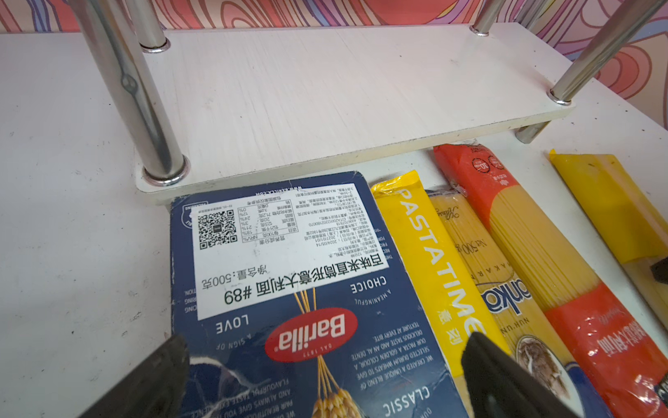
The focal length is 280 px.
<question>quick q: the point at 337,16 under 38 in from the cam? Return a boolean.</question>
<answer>true</answer>
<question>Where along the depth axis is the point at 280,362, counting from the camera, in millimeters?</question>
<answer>~144 mm</answer>
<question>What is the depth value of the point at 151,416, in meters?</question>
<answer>~0.083 m</answer>
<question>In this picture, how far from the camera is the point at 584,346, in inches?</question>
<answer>~9.4 in</answer>
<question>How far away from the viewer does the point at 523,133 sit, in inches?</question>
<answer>~16.2 in</answer>
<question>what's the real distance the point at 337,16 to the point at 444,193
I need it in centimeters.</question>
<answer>~43.1 cm</answer>
